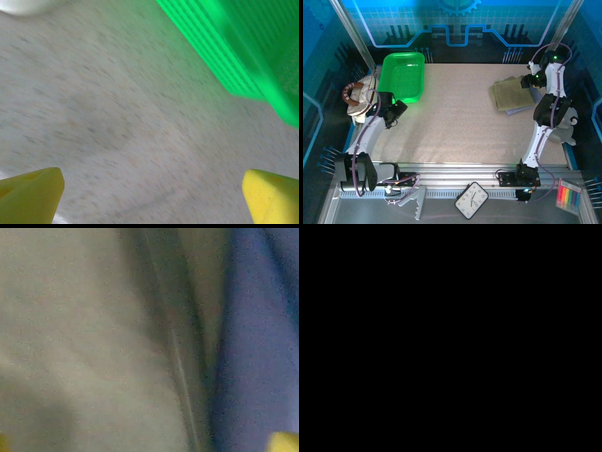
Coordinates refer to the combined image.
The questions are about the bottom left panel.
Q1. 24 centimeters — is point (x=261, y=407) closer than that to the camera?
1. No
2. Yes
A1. 2. Yes

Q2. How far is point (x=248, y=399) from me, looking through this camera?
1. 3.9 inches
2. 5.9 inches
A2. 2. 5.9 inches

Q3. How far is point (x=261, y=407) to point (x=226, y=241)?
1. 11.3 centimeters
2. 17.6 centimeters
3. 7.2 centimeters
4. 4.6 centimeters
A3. 3. 7.2 centimeters

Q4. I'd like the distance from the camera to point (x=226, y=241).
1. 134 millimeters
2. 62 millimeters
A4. 1. 134 millimeters

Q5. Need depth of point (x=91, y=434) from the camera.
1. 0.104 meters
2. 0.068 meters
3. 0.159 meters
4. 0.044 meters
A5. 3. 0.159 meters

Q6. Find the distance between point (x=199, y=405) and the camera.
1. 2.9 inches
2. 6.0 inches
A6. 2. 6.0 inches

